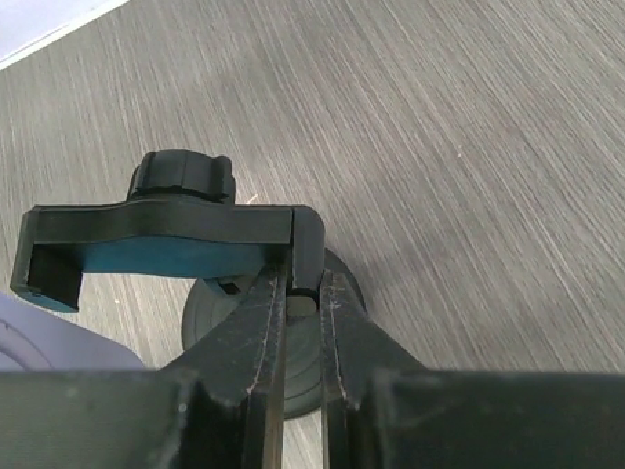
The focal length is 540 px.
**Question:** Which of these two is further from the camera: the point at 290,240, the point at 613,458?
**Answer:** point at 290,240

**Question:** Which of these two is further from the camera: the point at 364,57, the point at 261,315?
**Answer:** point at 364,57

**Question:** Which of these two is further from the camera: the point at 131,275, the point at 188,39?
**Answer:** point at 188,39

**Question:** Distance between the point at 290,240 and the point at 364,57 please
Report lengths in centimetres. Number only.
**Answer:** 29.5

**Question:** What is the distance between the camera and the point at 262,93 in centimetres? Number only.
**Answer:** 40.7

